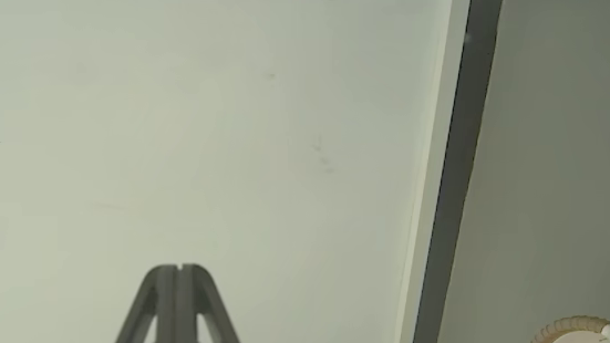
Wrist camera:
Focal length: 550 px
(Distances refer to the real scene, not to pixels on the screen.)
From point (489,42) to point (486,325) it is 0.352 m.
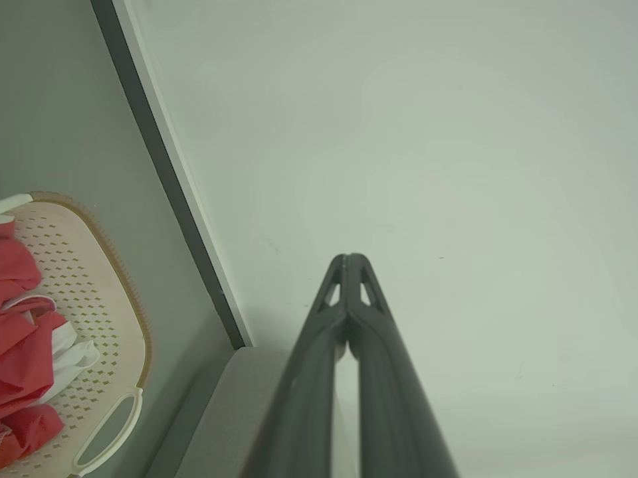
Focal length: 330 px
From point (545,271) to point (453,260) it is 0.184 m.
